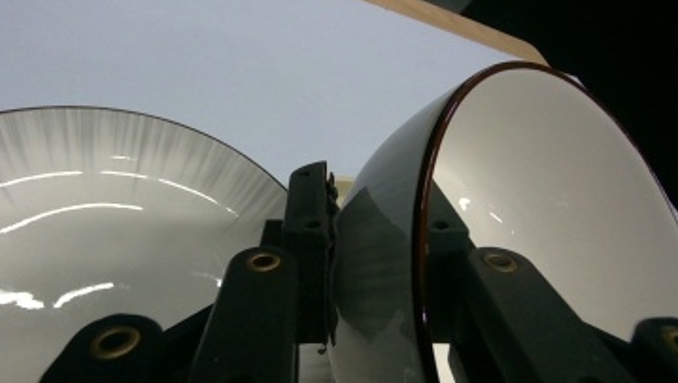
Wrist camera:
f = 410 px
Query: Next: point column 110, row 104 or point column 563, row 148, which is closer to the camera?
Result: Point column 563, row 148
Query: Next: point column 61, row 227 or point column 482, row 353, which is closer to the camera?
Result: Point column 482, row 353
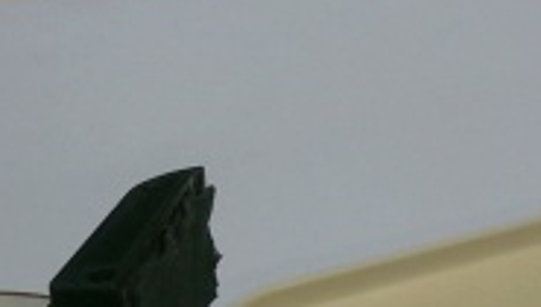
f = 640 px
Query: Next: point column 519, row 267 or point column 74, row 121, which is closer to the camera?
Result: Point column 519, row 267
Query: Next: point column 173, row 13 or point column 74, row 135, which is closer to the camera?
Result: Point column 74, row 135
